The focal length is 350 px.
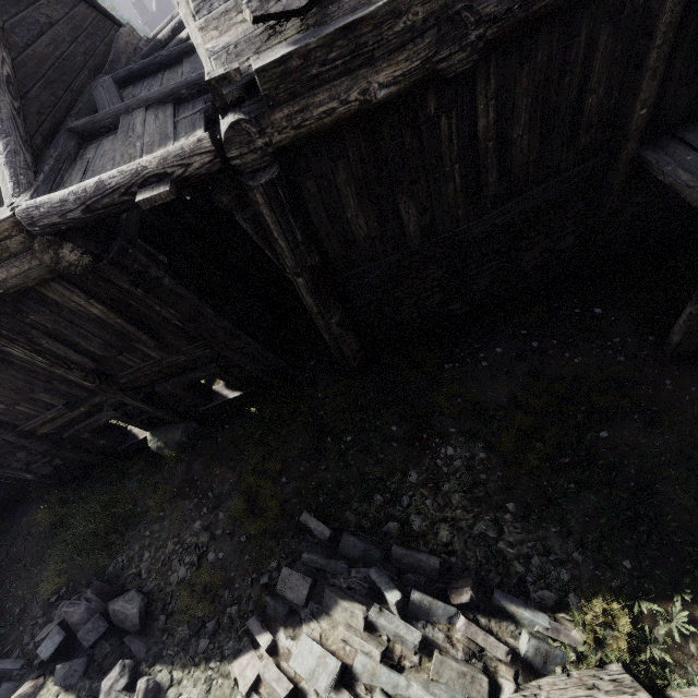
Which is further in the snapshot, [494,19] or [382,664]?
[382,664]

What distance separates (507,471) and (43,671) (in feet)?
27.7

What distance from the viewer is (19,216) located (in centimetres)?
403

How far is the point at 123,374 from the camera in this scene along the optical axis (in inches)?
254

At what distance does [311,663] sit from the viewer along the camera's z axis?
4.37 metres

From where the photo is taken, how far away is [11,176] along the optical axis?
13.9 ft

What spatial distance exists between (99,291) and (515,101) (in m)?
6.14

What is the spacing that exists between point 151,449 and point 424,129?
8.44m

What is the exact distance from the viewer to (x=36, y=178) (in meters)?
4.40

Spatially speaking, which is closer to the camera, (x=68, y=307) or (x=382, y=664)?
(x=382, y=664)

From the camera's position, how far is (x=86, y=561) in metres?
7.05

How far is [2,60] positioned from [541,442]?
9241 millimetres

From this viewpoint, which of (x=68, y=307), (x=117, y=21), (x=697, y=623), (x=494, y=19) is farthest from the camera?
(x=117, y=21)

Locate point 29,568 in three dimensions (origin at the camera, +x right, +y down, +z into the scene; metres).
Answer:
(-7.01, 4.83, 7.67)

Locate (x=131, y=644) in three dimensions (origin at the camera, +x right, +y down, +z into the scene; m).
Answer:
(-3.54, 4.79, 5.67)

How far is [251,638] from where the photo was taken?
5.35m

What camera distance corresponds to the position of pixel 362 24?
3.45 metres

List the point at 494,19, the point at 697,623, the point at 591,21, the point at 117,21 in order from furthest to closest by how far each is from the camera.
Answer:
the point at 117,21
the point at 697,623
the point at 591,21
the point at 494,19

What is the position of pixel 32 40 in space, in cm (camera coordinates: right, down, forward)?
(-490, -477, 540)

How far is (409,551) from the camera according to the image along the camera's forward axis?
5102 millimetres

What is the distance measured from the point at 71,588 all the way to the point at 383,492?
660cm

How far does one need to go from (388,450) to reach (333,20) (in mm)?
5978

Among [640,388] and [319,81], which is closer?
[319,81]
